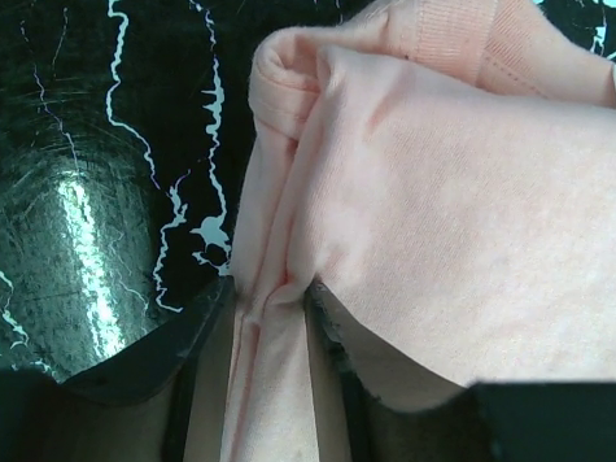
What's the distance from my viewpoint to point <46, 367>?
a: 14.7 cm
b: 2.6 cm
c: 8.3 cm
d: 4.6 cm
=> a: 14.7 cm
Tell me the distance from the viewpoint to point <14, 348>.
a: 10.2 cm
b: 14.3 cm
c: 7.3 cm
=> b: 14.3 cm
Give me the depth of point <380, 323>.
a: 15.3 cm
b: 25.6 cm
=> a: 15.3 cm
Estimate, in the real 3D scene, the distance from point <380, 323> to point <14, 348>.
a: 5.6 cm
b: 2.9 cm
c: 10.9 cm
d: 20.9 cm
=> c: 10.9 cm
